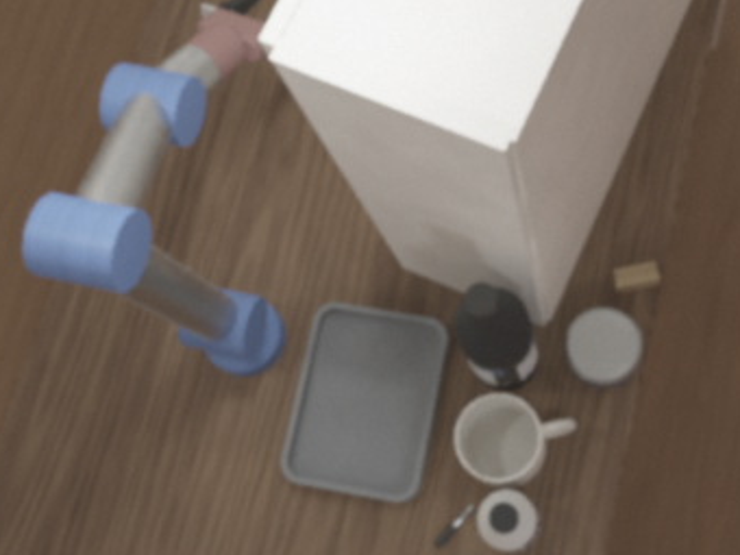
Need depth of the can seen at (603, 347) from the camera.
4.3 ft
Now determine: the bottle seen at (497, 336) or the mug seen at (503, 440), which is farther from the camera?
the mug
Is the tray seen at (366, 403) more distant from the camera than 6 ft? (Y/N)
N
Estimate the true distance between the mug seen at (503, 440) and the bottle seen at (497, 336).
0.8 ft
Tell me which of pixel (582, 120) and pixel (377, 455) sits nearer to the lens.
pixel (582, 120)
